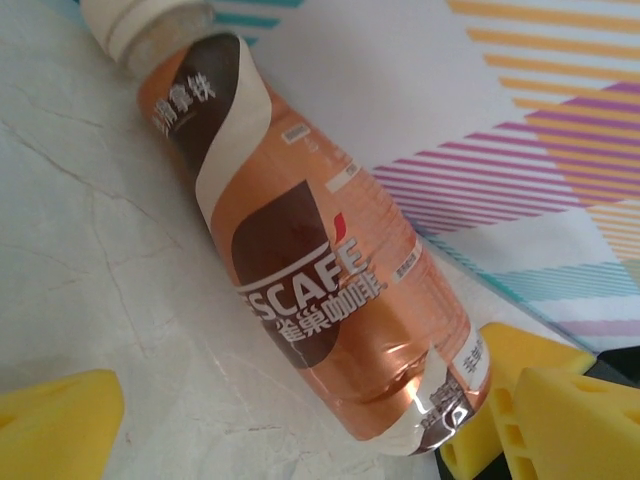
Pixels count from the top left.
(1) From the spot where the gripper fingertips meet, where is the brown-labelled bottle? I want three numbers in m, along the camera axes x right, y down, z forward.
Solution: (0.003, -0.029, 0.016)
